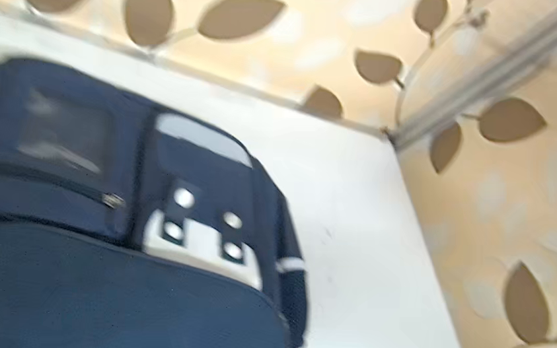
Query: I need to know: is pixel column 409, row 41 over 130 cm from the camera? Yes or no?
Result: No
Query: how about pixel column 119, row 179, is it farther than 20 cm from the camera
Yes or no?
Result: Yes
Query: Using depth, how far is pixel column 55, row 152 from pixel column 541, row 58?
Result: 73.2 cm
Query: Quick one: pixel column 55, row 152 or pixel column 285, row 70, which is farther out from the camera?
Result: Pixel column 285, row 70
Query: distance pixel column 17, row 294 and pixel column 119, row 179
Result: 13.5 cm
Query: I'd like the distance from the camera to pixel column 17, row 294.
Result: 24.7 cm
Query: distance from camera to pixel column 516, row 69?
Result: 79.5 cm
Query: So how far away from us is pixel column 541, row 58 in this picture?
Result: 78.2 cm
